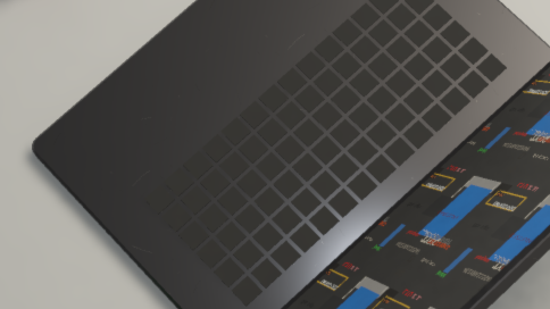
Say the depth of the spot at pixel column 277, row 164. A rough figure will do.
1096 mm

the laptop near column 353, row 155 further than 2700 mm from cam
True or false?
false

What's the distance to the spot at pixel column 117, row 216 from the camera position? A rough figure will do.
1091 mm

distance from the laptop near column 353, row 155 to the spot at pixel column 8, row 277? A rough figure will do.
269 mm

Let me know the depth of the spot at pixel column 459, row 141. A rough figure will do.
1095 mm

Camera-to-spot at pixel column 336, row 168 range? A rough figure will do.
1092 mm

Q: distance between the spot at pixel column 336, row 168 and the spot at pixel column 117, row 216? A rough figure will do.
164 mm

